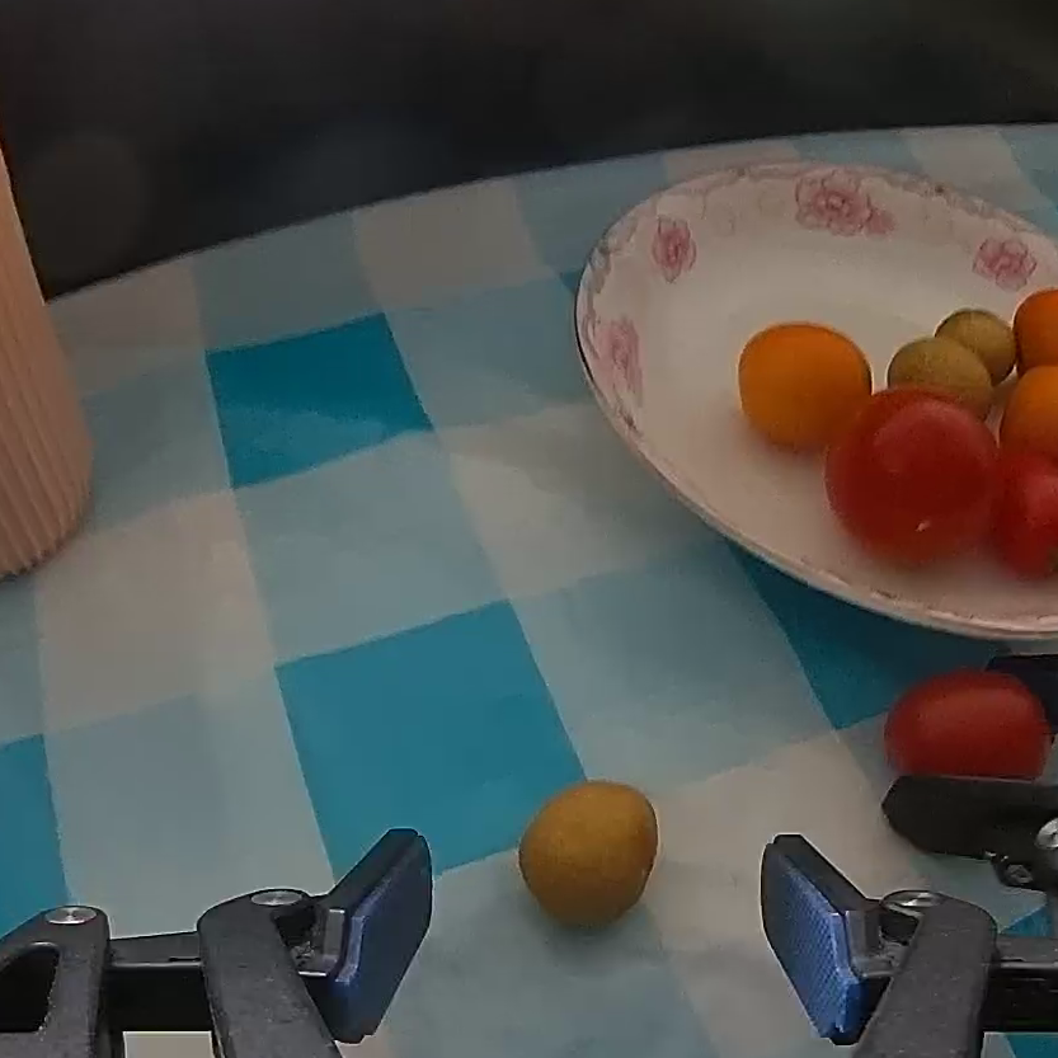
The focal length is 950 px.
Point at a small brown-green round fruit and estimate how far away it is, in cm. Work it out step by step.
Location: (587, 846)
Edge pixels: (560, 920), (613, 783)
Span in pixels = √((613 - 560)² + (920 - 783)²) = 147 px
Physical span ≈ 2.7 cm
Distance = focal length × physical span / span in pixels = 950 × 2.7 / 147 = 17.4 cm
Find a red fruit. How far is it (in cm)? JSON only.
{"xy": [911, 468], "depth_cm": 20.1}
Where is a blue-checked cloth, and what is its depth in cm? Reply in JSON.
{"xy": [367, 583], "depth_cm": 21.9}
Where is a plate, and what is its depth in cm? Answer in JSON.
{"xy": [875, 255], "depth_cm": 28.6}
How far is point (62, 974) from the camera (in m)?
0.078
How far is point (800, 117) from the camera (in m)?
0.329
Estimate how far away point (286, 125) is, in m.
0.256
